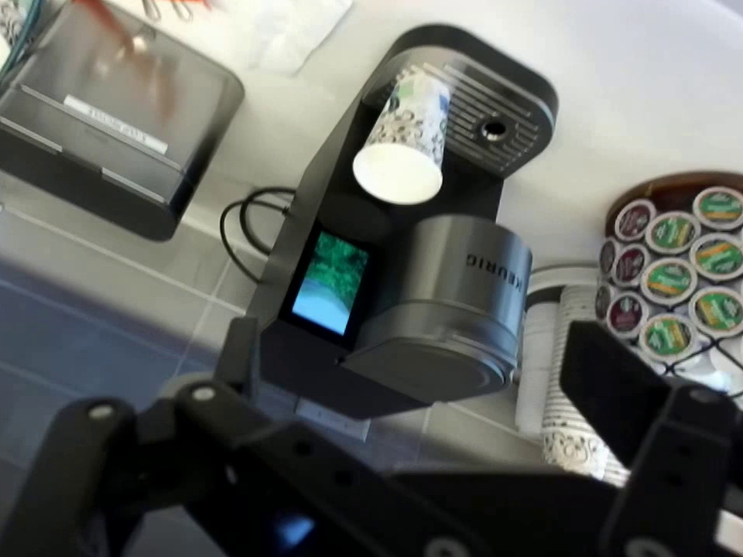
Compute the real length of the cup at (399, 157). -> Roughly 5 in.
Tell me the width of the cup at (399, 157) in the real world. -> Around 3 in across.
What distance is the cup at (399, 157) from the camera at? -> Somewhere near 21 in.
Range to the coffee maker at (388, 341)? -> It's roughly 19 in from the lens.
